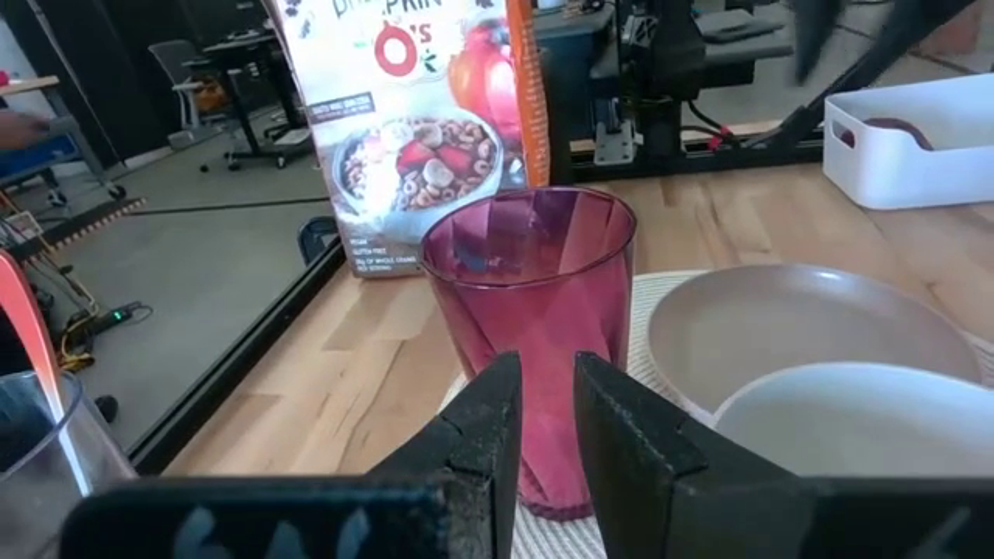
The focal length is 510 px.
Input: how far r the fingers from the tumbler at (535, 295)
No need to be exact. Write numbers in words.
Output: sixty-eight millimetres
